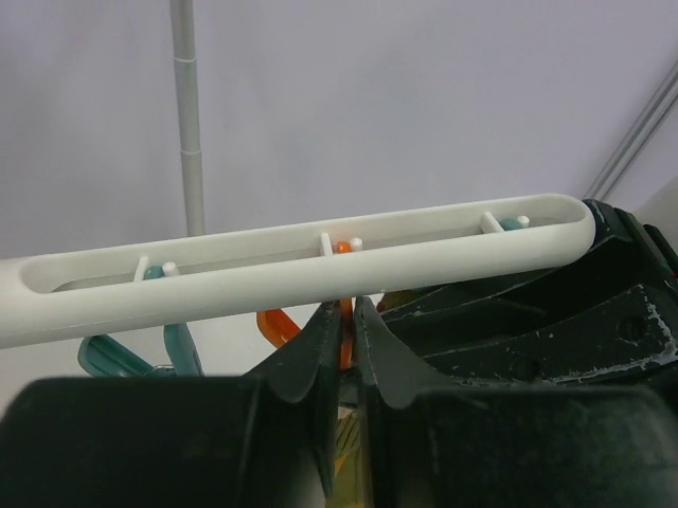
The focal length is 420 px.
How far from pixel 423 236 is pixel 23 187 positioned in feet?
1.872

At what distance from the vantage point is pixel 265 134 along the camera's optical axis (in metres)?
0.564

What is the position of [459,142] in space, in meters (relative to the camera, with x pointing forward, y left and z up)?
(0.684, -0.190, 0.186)

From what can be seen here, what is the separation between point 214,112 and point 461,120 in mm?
376

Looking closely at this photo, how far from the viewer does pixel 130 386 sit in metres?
0.034

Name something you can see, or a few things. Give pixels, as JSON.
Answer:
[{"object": "hanger bar", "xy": [318, 265]}, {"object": "orange clip", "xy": [346, 330]}]

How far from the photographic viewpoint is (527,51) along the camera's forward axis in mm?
604

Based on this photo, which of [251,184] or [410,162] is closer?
[251,184]

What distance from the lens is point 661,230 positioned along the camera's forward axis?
0.137 m

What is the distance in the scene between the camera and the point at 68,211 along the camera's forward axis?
548mm

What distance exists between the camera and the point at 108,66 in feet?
1.458

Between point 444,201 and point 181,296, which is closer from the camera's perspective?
point 181,296

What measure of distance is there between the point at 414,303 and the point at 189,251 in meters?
0.085

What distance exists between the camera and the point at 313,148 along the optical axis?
1.978 feet

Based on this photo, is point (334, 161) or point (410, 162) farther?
point (410, 162)

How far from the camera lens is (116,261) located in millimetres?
122

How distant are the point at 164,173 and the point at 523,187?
2.144ft

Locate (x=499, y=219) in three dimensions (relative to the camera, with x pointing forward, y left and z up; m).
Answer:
(0.138, -0.052, 0.012)
